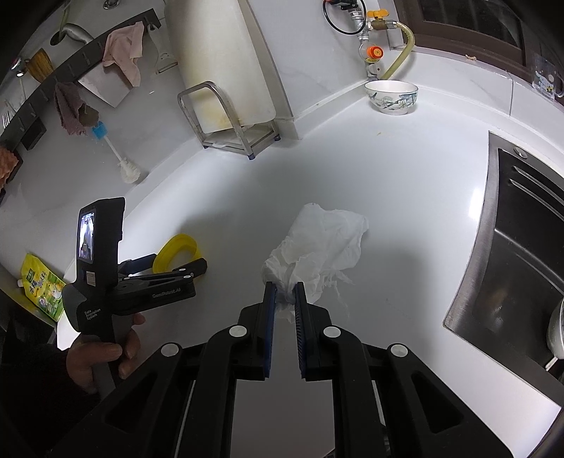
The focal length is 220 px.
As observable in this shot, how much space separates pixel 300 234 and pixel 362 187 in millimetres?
154

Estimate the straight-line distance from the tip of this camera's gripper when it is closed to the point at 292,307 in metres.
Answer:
0.009

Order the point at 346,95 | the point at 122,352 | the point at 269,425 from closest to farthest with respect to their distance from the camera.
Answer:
the point at 269,425
the point at 122,352
the point at 346,95

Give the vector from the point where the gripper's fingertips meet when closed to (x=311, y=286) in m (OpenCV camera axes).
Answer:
(0.017, -0.007, 0.007)

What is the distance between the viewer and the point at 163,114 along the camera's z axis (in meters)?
0.398

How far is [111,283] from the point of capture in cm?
14.1

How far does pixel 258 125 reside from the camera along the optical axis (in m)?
0.399

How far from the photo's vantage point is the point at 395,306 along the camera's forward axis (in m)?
0.164

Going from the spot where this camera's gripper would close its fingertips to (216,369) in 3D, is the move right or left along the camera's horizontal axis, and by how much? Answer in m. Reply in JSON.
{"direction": "left", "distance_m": 0.022}

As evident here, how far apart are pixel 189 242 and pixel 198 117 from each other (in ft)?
1.096

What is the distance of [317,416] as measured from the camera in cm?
12.8

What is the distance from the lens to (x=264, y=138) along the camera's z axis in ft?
1.251

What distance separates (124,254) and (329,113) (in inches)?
20.03

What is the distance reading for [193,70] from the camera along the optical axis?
30.1 cm

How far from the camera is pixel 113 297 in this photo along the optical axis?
0.135 meters

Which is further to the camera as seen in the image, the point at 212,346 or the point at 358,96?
the point at 358,96

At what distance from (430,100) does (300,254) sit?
539mm

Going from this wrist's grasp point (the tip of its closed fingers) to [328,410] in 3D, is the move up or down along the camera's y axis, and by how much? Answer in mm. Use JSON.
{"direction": "down", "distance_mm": 98}

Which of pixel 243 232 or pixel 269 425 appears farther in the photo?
pixel 243 232

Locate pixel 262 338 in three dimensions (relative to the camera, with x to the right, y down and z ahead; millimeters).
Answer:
(-8, 38, 77)

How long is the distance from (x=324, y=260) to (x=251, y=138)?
1.079 feet

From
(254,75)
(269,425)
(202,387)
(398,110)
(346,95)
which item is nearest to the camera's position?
(202,387)

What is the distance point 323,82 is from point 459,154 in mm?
301

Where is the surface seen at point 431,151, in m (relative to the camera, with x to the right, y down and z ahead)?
(0.233, -0.140, 0.262)

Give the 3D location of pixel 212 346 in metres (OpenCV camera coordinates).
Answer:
(-0.025, 0.037, 0.067)

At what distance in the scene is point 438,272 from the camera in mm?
166

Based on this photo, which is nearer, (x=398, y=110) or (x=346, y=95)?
(x=398, y=110)
